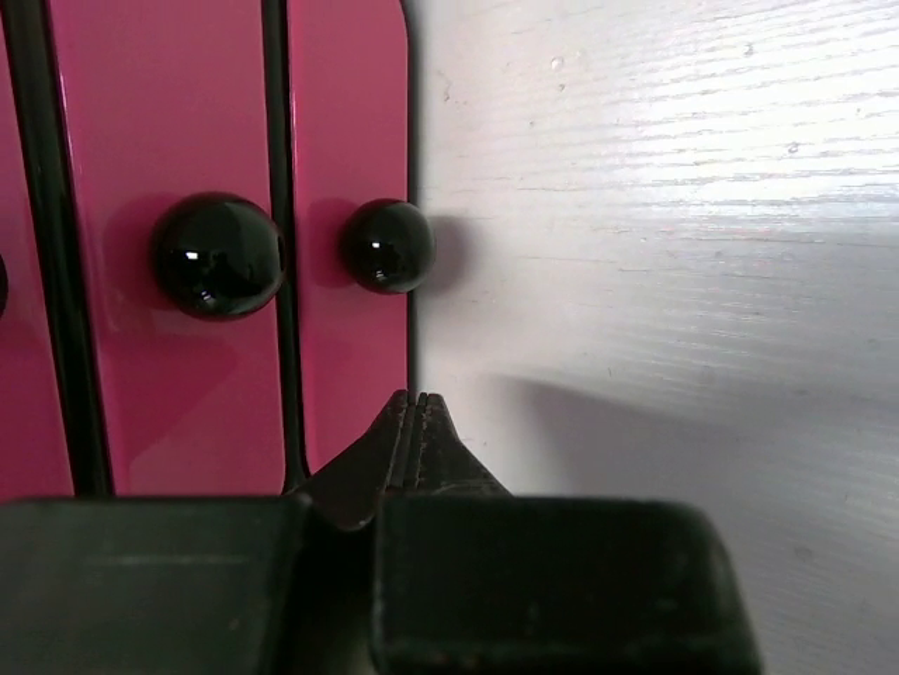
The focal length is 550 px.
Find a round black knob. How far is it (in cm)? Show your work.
Location: (219, 260)
Endpoints: (153, 256), (284, 256)
Size in pixels = 284 - 153 = 131 px
True size ≈ 2.9 cm
Depth = focal length · true size / size in pixels = 550 · 2.9 / 131 = 12.2 cm
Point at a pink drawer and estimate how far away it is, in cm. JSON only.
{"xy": [33, 446], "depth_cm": 11.4}
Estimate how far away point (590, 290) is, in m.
0.17
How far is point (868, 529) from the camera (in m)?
0.14
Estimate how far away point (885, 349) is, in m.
0.13
